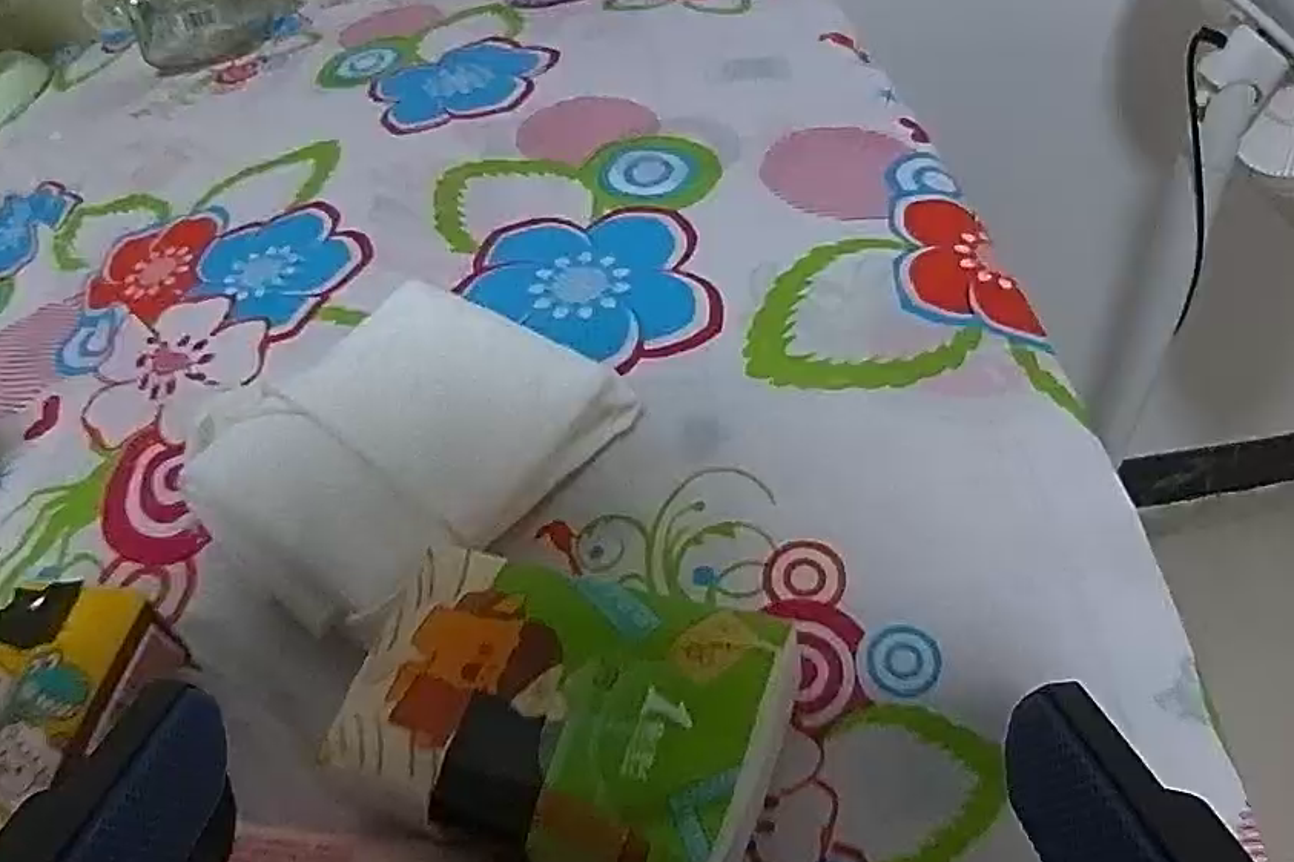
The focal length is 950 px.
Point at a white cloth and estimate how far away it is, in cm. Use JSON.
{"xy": [436, 417], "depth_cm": 20.4}
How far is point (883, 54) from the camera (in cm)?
63.3
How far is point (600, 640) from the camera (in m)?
0.158
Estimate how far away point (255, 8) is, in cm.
47.1
